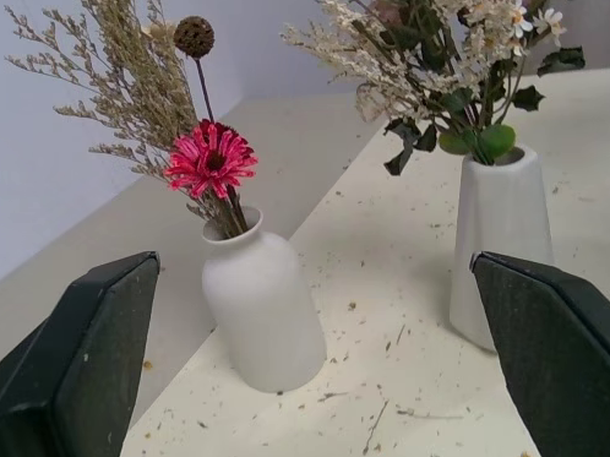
For the rounded bottle-shaped white vase @ column 256, row 290, the width is 0.07 m.
